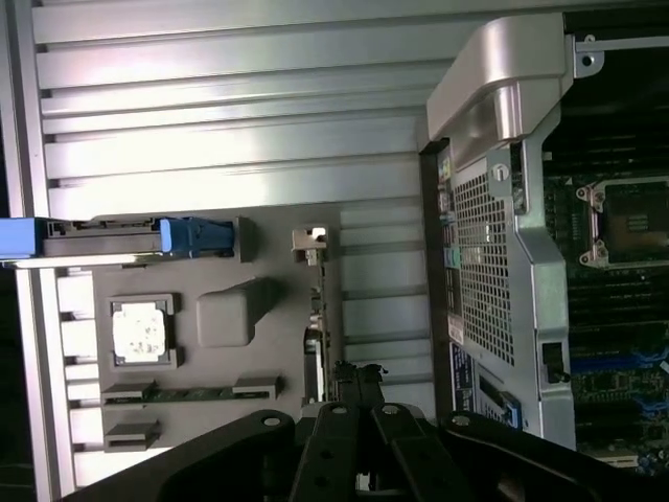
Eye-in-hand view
1. Find the distance between the gpu at (x=318, y=328) and point (x=491, y=415). Use mm.
160 millimetres.
2. Find the distance between point (x=420, y=131) and point (x=318, y=475). Use mm.
306 millimetres.
3. Find the distance between point (x=345, y=456) and point (x=620, y=199). Use mm.
366 millimetres.
